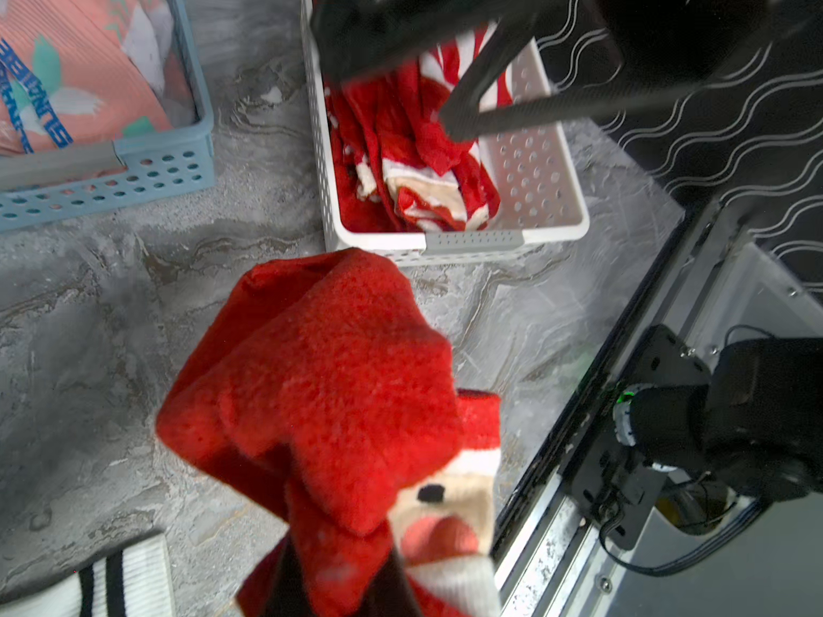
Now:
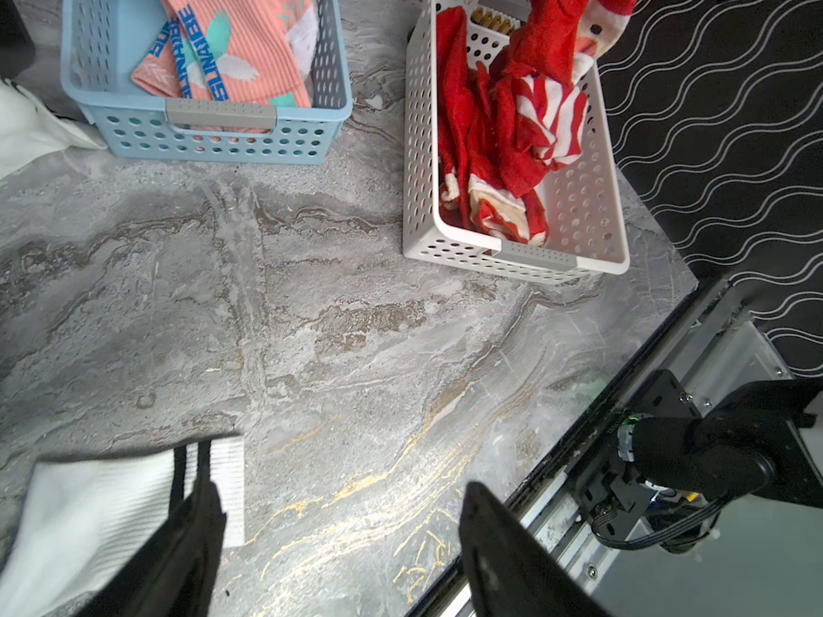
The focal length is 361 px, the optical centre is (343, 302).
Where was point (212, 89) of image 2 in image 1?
[52, 134]
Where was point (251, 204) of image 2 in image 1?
[138, 254]
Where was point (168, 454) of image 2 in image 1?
[72, 580]
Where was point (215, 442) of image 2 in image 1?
[127, 552]
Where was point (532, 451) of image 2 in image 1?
[516, 459]
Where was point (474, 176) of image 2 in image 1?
[387, 162]
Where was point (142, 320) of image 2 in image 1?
[23, 425]
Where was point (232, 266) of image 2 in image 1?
[125, 333]
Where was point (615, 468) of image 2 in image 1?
[615, 457]
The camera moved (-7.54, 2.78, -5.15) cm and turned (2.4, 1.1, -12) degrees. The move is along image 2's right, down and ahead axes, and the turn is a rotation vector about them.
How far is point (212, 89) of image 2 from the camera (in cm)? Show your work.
Match in image 1: (52, 134)
Lens distortion: small, but non-square pixels can throw off triangulation
Estimated depth ~ 31.1 cm
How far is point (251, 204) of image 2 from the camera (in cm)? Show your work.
Match in image 1: (138, 254)
Lens distortion: small
Without the rotation = (138, 254) rotated by (-2.4, -1.1, 12) degrees = (143, 226)
Disparity in x = 143 - 251 = -108 px
Pixels from centre = 143 - 343 = -200 px
Depth = (focal length * move right - pixels from centre * move ahead) / disparity = (361 * (-7.54) - (-200) * (-5.15)) / (-108) = (-2721.94 - 1030) / (-108) = -3751.94 / (-108) = 34.7 cm
